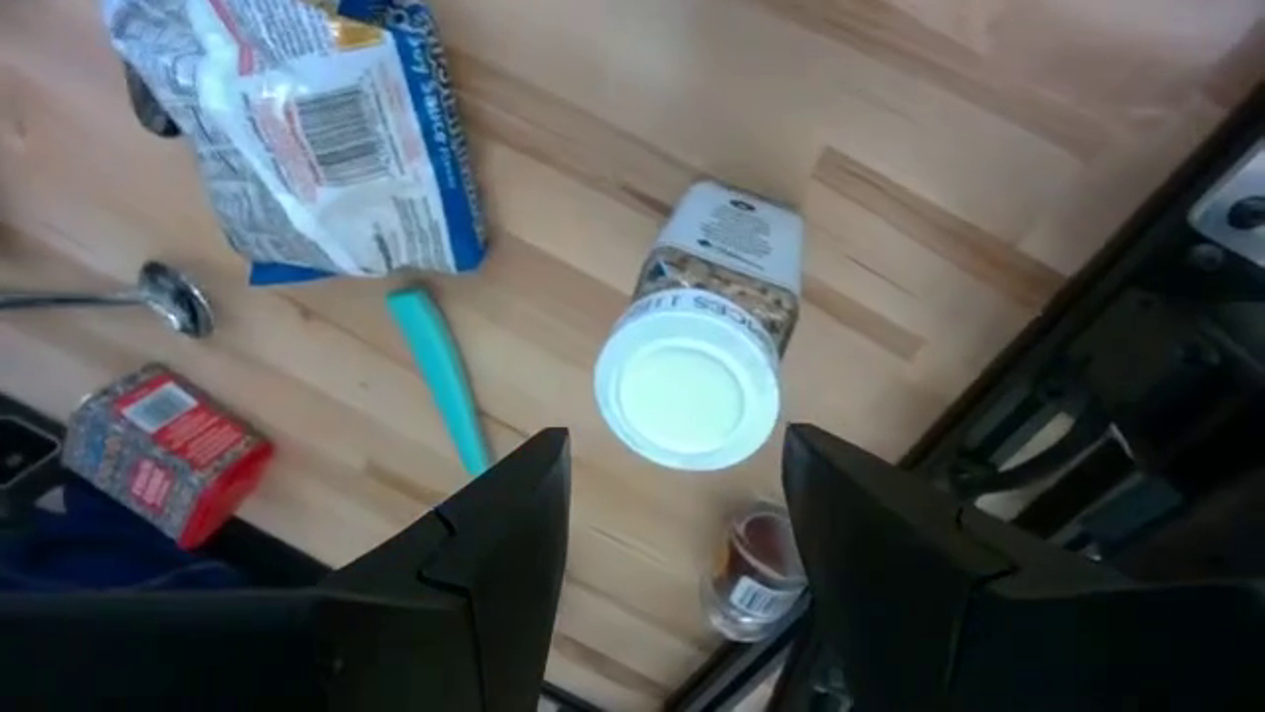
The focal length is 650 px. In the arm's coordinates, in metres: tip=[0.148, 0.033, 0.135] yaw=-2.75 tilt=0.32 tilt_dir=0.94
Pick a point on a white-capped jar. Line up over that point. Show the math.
White-capped jar: at (704, 331)
Going straight down, the gripper lands at: (728, 348)
Offset right in the picture ~ -0.006 m
Offset up in the picture ~ 0.004 m
Picture right, in the arm's axes = (cos(yaw), sin(yaw)) = (cos(-2.75), sin(-2.75)) = (-0.924, -0.382)
Picture up, in the arm's axes = (-sin(yaw), cos(yaw)) = (0.382, -0.924)
Move = offset right * picture right + offset up * picture up = -0.006 * (-0.924, -0.382) + 0.004 * (0.382, -0.924) = (0.007, -0.001) m
Goal = tip + move = (0.148, 0.033) + (0.007, -0.001) = (0.155, 0.032) m
Distance to move = sqrt(0.007**2 + (-0.001)**2) = 0.007 m
Lined up before the move (within 0.02 m)? 0.007 < 0.02, so yes
